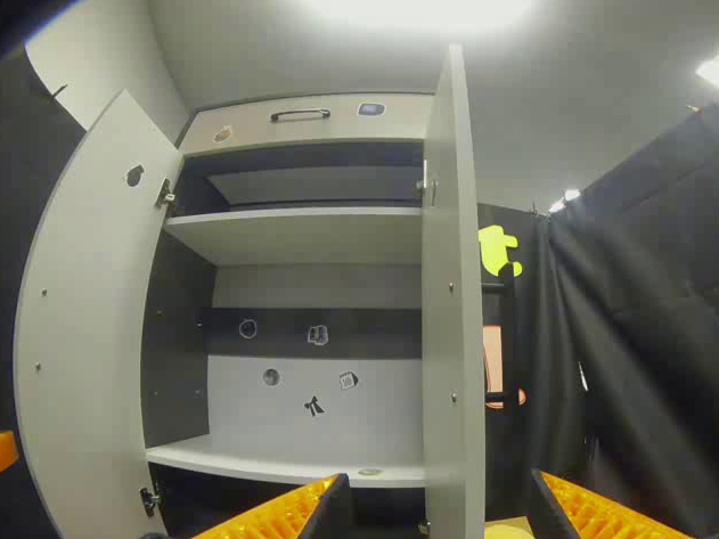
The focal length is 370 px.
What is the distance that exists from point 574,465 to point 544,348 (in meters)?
0.52

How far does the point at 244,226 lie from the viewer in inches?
24.91

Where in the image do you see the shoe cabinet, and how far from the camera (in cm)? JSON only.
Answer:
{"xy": [303, 339], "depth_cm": 77.1}

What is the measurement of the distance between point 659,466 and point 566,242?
1042mm

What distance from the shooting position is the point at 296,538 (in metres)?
0.08

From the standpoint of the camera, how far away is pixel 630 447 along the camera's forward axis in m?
0.76

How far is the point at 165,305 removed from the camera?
618 mm

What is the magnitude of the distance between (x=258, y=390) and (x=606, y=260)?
1.19 metres

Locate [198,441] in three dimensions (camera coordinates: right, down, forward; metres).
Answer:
(-0.352, 0.371, 0.623)

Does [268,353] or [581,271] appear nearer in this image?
[268,353]

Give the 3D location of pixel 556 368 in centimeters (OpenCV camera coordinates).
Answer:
(70.3, 39.5, 112.9)

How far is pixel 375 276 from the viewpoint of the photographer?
812mm

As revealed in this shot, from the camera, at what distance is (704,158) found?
632 millimetres

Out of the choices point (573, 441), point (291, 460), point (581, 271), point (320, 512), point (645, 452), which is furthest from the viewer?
point (581, 271)

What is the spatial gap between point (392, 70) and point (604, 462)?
1408mm

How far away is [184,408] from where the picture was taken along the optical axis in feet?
2.06

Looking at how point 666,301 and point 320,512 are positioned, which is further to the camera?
point 666,301

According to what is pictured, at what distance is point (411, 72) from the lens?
23.86 inches
